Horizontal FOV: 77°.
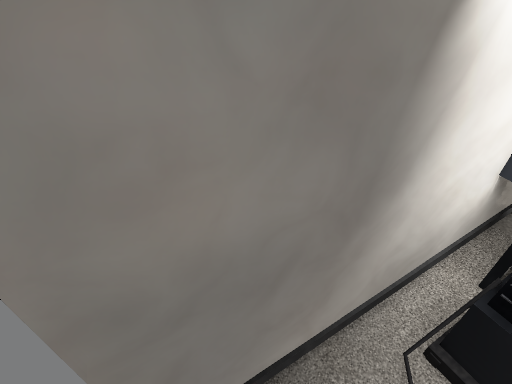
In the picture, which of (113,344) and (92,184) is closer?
(92,184)

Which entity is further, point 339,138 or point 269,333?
point 269,333

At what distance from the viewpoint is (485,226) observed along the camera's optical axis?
9.713 feet

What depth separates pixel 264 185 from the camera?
1.018m

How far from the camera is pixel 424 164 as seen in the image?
1561 mm

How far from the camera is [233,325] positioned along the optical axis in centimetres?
146.2

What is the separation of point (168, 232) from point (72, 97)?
17.40 inches

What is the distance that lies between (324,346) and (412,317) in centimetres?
72.6

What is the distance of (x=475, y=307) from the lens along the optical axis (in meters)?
1.804

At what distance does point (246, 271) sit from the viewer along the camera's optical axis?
1.256 meters

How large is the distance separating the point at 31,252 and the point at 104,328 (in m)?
0.404

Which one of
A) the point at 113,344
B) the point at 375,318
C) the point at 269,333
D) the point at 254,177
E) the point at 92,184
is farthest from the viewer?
the point at 375,318

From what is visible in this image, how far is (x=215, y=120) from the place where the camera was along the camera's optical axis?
78.2 cm

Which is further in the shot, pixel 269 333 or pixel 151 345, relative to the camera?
pixel 269 333

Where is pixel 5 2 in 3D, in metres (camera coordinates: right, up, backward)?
(-0.367, 0.278, -0.472)

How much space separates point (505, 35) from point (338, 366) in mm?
2056

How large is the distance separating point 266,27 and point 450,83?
0.921 m

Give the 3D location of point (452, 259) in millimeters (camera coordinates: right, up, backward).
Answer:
(1718, -590, -2816)

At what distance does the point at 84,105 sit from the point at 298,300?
1424 mm

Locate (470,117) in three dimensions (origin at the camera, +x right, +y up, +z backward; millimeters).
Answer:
(1021, 355, -1533)

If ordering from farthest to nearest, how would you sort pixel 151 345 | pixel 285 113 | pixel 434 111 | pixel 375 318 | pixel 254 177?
pixel 375 318, pixel 434 111, pixel 151 345, pixel 254 177, pixel 285 113

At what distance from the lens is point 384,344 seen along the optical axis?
2280mm

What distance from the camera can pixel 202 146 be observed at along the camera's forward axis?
805mm
